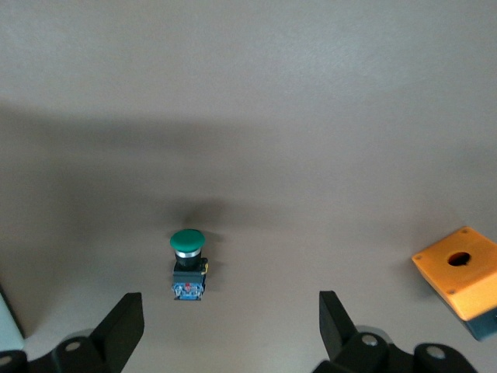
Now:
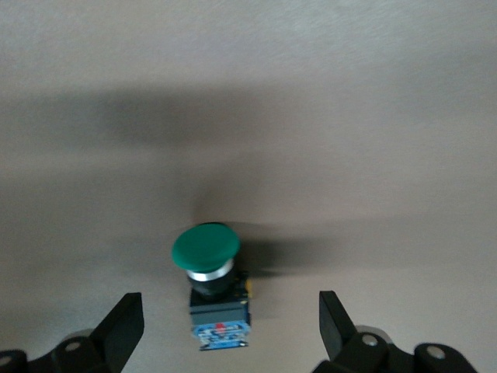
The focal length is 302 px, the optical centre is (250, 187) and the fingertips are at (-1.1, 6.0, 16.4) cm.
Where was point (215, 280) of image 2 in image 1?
[189, 258]
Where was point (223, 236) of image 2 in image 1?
[197, 236]
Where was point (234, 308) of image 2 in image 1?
[197, 276]
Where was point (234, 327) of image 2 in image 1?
[195, 287]
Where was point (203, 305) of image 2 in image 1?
[180, 271]
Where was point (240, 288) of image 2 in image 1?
[202, 266]
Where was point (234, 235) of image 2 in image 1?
[203, 236]
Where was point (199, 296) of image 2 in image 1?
[179, 266]
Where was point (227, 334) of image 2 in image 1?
[191, 291]
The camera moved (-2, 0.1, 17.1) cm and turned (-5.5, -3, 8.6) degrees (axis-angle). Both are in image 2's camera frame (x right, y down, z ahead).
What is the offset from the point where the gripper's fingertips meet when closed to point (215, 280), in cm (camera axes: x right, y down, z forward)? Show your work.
Match in image 1: (189, 258)
Lens distortion: small
With the camera's turn undone = (189, 258) rotated by (5.5, 3, -8.6) degrees = (215, 235)
Shift in y = 235 - 280 = -45 px
Pixels from centre = 235 - 187 = 48 px
Depth = (focal length · move down - pixels from centre · move ahead) / shift = (302 · 0.1 - 48 · 17.1) / (-45) = (30.2 - 820.8) / (-45) = -790.6 / (-45) = 17.6 cm
Right of the camera = (x - centre x) · depth / focal length = (215 - 250) · 17.6 / 302 = -2.0 cm
Down from the camera = (y - centre y) · depth / focal length = (280 - 187) · 17.6 / 302 = 5.4 cm
From the fingertips = (right, down, depth) - fingertips = (-2.0, 5.4, 17.6) - (-1.1, 6.0, 16.4) = (-0.9, -0.6, 1.2) cm
Would closing now pinch that exact spot? maybe
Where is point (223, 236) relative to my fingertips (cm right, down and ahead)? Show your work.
Match in image 1: (197, 236)
Lens distortion: small
With the camera's turn undone = (197, 236) rotated by (5.5, 3, -8.6) degrees = (219, 213)
Shift in y = 213 - 236 = -23 px
Pixels from centre = 213 - 187 = 26 px
Depth = (focal length · move down - pixels from centre · move ahead) / shift = (302 · 0.1 - 26 · 17.1) / (-23) = (30.2 - 444.6) / (-23) = -414.4 / (-23) = 18.0 cm
Right of the camera = (x - centre x) · depth / focal length = (223 - 250) · 18.0 / 302 = -1.6 cm
Down from the camera = (y - centre y) · depth / focal length = (236 - 187) · 18.0 / 302 = 2.9 cm
From the fingertips = (right, down, depth) - fingertips = (-1.6, 2.9, 18.0) - (-1.1, 6.0, 16.4) = (-0.5, -3.1, 1.6) cm
Would closing now pinch that exact spot? no
